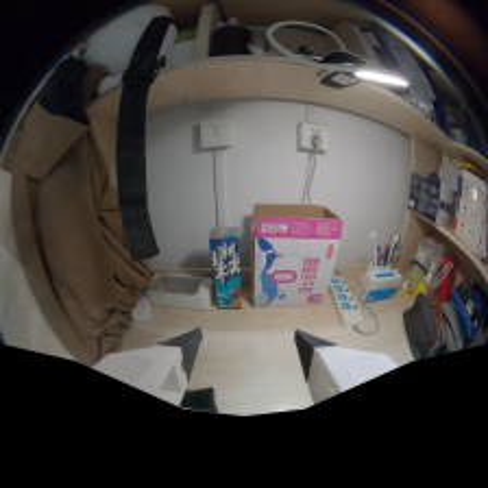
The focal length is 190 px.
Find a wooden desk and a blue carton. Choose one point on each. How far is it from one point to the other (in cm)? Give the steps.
Wooden desk: at (255, 325), depth ~ 49.1 cm
Blue carton: at (225, 271), depth ~ 48.1 cm
Offset in the image plane ~ 17.5 cm
Depth offset = 49.1 - 48.1 = 1.0 cm
Total distance = sqrt(offset in the image plane**2 + depth offset**2) = sqrt(17.5**2 + 1.0**2) = 17.5 cm
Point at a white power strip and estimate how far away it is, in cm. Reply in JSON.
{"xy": [349, 301], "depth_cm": 50.0}
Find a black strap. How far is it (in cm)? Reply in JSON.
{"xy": [138, 164], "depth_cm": 23.3}
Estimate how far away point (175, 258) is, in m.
0.692
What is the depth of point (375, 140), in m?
0.474
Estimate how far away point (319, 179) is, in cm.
56.0
